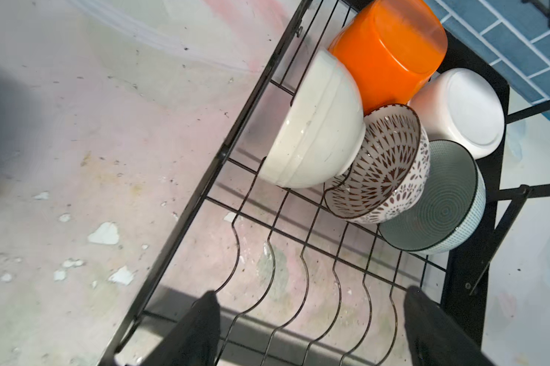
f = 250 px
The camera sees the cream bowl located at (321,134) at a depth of 0.18m.
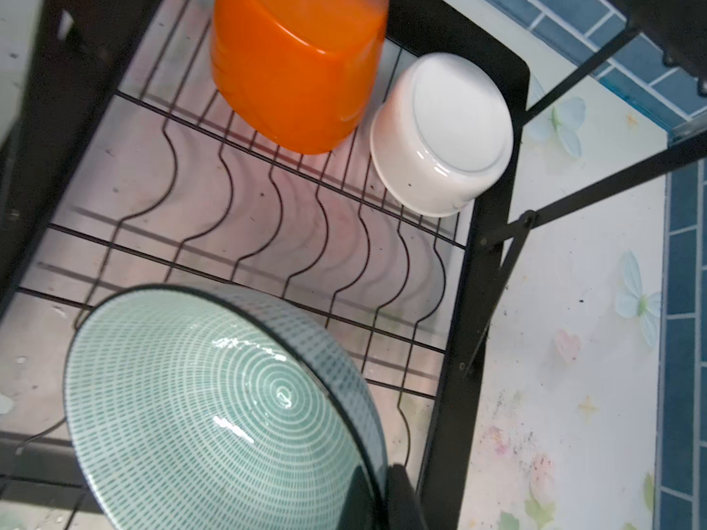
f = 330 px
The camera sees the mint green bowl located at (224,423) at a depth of 0.13m.
